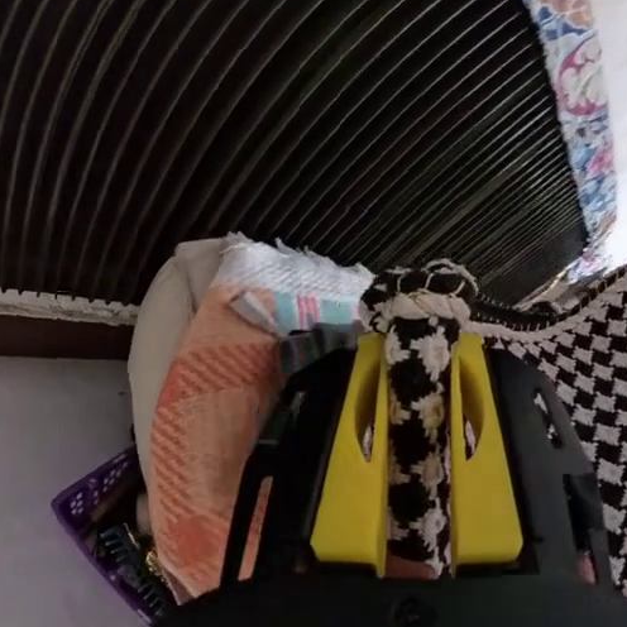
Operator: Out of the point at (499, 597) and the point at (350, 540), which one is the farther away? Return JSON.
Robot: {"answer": "point at (350, 540)"}
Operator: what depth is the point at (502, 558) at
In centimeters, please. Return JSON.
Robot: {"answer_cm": 5.0}
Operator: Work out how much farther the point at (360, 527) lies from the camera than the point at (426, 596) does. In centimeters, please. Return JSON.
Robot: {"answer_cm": 2.1}
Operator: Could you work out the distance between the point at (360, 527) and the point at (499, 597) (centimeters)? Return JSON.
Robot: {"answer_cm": 3.1}
